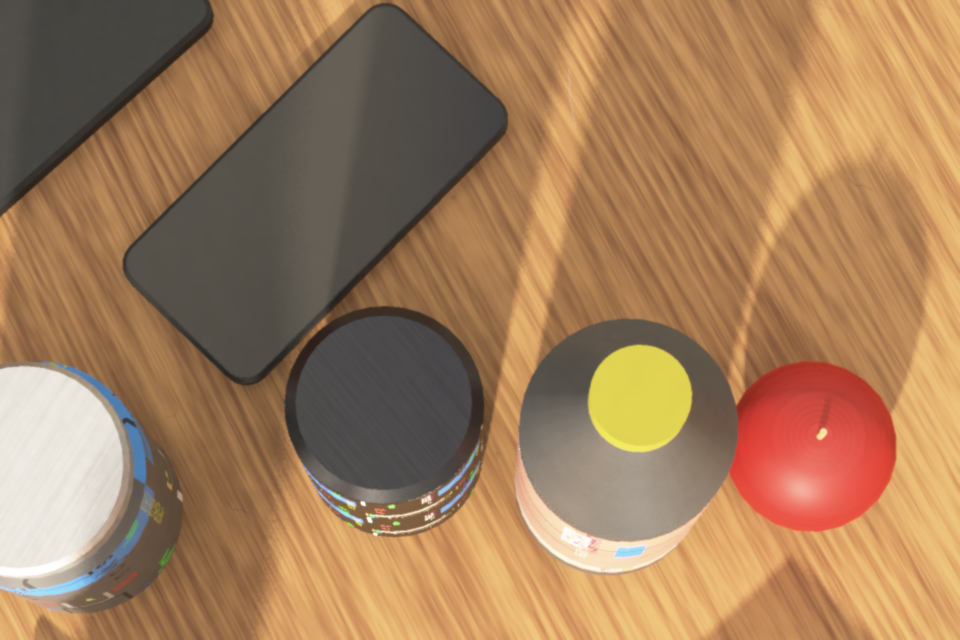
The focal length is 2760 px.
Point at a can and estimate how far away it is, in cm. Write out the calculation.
Position in the image: (387, 420)
Opposite edges: (285, 421), (483, 421)
Size in pixels = 483 - 285 = 198 px
Physical size ≈ 6.5 cm
Distance = focal length * physical size / size in pixels = 2760 * 6.5 / 198 = 90.6 cm
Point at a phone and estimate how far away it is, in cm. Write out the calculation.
Position in the image: (315, 193)
Opposite edges: (178, 330), (452, 56)
Size in pixels = sqrt((452 - 178)^2 + (330 - 56)^2) = 387 px
Physical size ≈ 14.7 cm
Distance = focal length * physical size / size in pixels = 2760 * 14.7 / 387 = 104.8 cm
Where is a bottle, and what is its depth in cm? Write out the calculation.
Position in the image: (622, 445)
Opposite edges: (528, 385), (707, 505)
Size in pixels = sqrt((707 - 528)^2 + (505 - 385)^2) = 216 px
Physical size ≈ 6.8 cm
Distance = focal length * physical size / size in pixels = 2760 * 6.8 / 216 = 86.9 cm
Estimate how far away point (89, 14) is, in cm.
104.6
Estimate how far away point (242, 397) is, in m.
1.032
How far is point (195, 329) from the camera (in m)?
1.029
